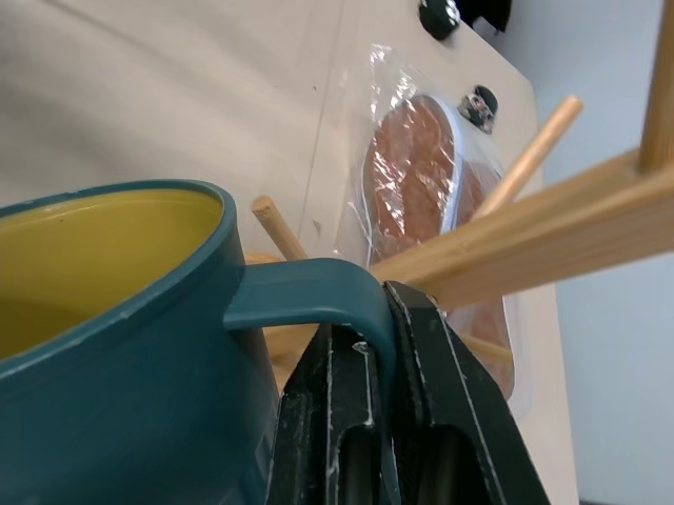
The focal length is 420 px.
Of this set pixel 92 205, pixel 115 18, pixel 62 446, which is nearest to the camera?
pixel 62 446

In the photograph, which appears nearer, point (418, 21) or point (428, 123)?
point (428, 123)

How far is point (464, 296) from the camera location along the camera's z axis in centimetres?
14.8

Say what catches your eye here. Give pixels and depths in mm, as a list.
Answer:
- peg (526,253): 125 mm

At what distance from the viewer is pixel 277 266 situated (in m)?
0.082

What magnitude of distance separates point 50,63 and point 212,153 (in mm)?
114

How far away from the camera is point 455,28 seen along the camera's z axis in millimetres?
550

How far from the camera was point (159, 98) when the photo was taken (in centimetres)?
30.2

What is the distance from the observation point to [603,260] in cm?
12.0

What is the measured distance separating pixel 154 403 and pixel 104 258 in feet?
0.201

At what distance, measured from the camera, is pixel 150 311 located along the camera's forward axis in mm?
62

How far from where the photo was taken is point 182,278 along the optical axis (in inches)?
2.55

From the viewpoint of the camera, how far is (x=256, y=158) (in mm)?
334

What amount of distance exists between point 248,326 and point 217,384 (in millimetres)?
12

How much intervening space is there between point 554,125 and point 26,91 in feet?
0.965

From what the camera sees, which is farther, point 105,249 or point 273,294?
point 105,249

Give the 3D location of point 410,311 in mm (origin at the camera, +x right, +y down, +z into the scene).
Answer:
(15, 11, 79)

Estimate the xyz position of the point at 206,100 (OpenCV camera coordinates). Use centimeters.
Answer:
(-9.8, -11.9, 32.5)
